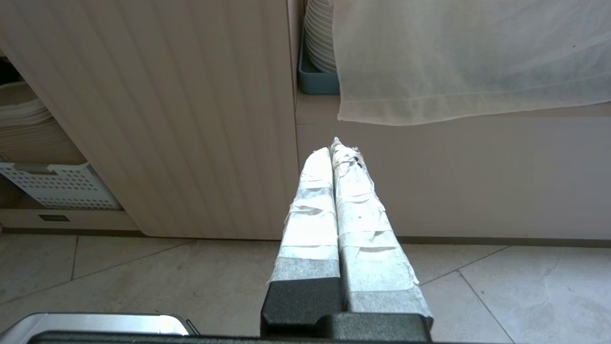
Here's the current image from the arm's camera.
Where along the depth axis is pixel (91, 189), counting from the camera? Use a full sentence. The z-distance from the camera to pixel (91, 189) is 70.4 centimeters.
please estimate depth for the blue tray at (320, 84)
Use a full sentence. The blue tray at (320, 84) sits 52.4 centimeters from the camera.
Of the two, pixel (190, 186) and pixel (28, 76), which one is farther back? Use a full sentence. Between pixel (190, 186) and pixel (28, 76), the object deeper in the scene is pixel (190, 186).
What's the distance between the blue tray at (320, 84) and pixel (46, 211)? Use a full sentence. As the crow flies, the blue tray at (320, 84) to pixel (46, 211) is 74.8 centimeters.
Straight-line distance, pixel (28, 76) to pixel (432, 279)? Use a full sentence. Taking depth into account, pixel (28, 76) and pixel (432, 279) are 84.6 centimeters apart.
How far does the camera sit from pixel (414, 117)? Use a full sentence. From the viewpoint of this photo, pixel (414, 117) is 47.8 centimeters away.
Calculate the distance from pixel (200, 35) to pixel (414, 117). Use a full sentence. Pixel (200, 35) and pixel (414, 117) sit about 32.6 centimeters from each other.
